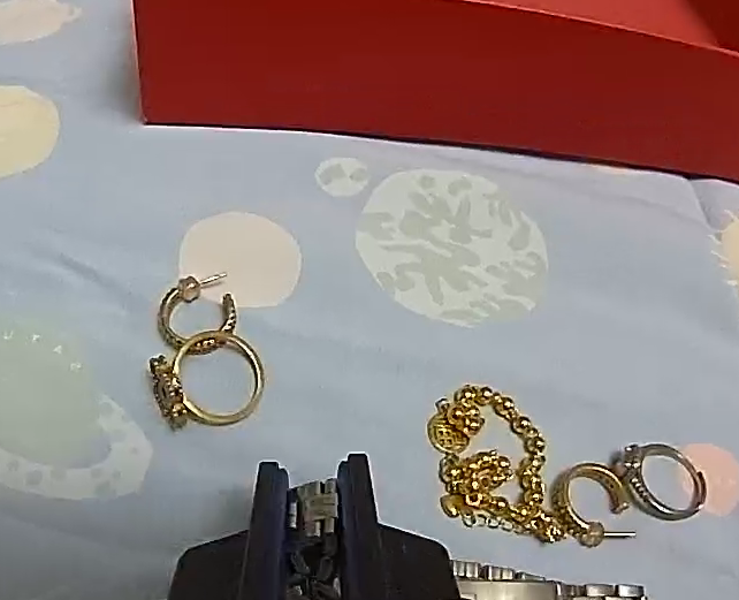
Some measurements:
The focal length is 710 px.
Can you see whether the spot at pixel (x=602, y=257) or the spot at pixel (x=578, y=1) is farther from the camera?
Answer: the spot at pixel (x=578, y=1)
In this image, is the spot at pixel (x=534, y=33) over 4 inches away from the camera? (yes/no)
Answer: yes
depth from camera for the spot at pixel (x=563, y=352)
(Unit: inches)
Answer: 6.7 inches
